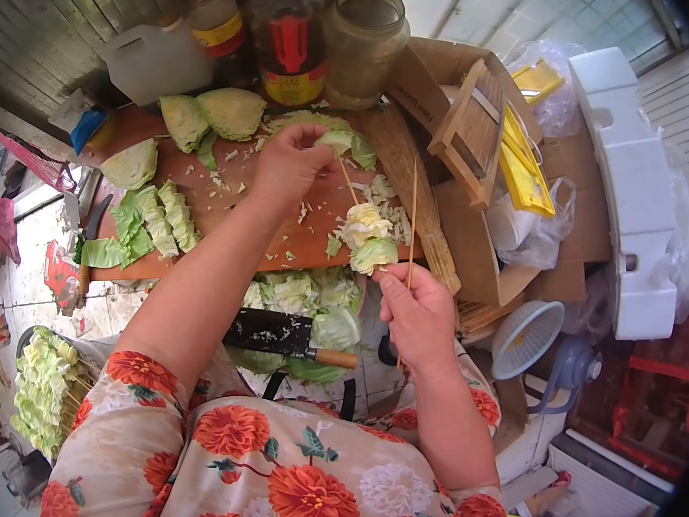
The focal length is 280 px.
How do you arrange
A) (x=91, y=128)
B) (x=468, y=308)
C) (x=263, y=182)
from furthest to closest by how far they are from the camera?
(x=468, y=308) > (x=91, y=128) > (x=263, y=182)

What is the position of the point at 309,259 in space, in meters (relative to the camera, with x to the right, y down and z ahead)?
(-0.060, 0.001, 0.470)

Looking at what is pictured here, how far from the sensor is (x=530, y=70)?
47.4 cm

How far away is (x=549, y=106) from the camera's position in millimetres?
452

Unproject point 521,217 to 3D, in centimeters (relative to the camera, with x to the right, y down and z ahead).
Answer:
(36.6, -8.0, 48.2)

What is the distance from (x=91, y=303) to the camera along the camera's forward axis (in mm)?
637

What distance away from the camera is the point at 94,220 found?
1.310 ft

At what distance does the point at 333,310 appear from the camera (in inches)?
21.83

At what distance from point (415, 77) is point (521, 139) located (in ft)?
0.89

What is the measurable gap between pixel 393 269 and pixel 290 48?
308 mm

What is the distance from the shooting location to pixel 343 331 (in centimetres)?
54.7

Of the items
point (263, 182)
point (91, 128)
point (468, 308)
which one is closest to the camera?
point (263, 182)

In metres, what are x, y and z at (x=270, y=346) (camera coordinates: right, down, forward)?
(-0.141, 0.171, 0.507)

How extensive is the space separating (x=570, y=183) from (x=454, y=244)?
346 mm

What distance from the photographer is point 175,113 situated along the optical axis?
35.6 centimetres

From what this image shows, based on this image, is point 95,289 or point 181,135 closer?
point 181,135

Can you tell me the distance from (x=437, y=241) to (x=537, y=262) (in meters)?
0.23

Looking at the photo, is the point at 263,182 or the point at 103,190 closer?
the point at 263,182

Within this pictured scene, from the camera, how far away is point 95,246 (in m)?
0.40

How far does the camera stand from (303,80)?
35.5 centimetres

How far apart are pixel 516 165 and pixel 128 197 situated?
2.421ft

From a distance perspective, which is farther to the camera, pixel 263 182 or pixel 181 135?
pixel 181 135

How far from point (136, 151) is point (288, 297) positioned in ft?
1.32
